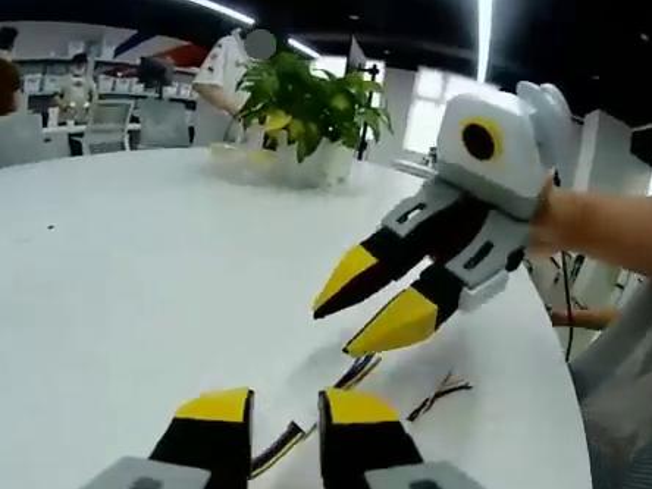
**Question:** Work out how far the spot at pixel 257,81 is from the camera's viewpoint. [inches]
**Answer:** 25.6 inches

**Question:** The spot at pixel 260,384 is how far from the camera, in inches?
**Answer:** 6.9 inches

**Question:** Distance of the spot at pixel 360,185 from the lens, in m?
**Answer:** 0.946 meters

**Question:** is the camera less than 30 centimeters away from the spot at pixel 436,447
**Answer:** yes

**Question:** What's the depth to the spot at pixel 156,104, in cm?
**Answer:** 226.8 centimeters

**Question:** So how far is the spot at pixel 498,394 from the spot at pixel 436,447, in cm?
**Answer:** 8.6 centimeters

